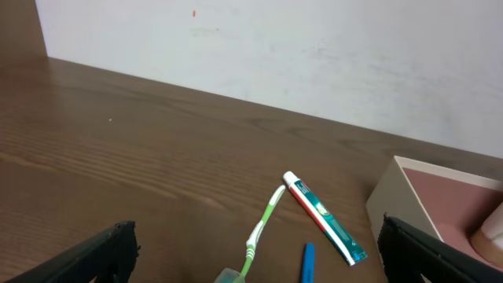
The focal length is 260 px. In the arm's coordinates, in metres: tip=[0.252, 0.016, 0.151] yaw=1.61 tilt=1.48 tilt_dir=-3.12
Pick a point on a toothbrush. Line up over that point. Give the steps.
Toothbrush: pixel (252, 242)
Going straight down, the gripper lands: below the image
Error right in the image ~ 0.034 m
Error up in the image ~ 0.117 m
Image right, in the arm's axes = (cos(yaw), sin(yaw)) = (cos(1.61), sin(1.61)) = (-0.039, 0.999)
Image up, in the arm's axes = (-sin(yaw), cos(yaw)) = (-0.999, -0.039)
Move = error right * image right + error up * image up = 0.034 * (-0.039, 0.999) + 0.117 * (-0.999, -0.039) = (-0.118, 0.029) m
Goal = tip + move = (0.252, 0.016) + (-0.118, 0.029) = (0.134, 0.045) m
Distance to move = sqrt((-0.118)**2 + 0.029**2) = 0.122 m
Lined up already (within 0.02 m)? 0.122 >= 0.02, so no
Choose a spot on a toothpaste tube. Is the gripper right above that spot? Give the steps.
Toothpaste tube: pixel (351, 251)
Going straight down, the gripper lands: below the image
Error right in the image ~ 0.149 m
Error up in the image ~ 0.119 m
Image right, in the arm's axes = (cos(yaw), sin(yaw)) = (cos(1.61), sin(1.61)) = (-0.039, 0.999)
Image up, in the arm's axes = (-sin(yaw), cos(yaw)) = (-0.999, -0.039)
Move = error right * image right + error up * image up = 0.149 * (-0.039, 0.999) + 0.119 * (-0.999, -0.039) = (-0.125, 0.144) m
Goal = tip + move = (0.252, 0.016) + (-0.125, 0.144) = (0.127, 0.160) m
Distance to move = sqrt((-0.125)**2 + 0.144**2) = 0.191 m
Lined up (within 0.02 m)? 0.191 >= 0.02, so no
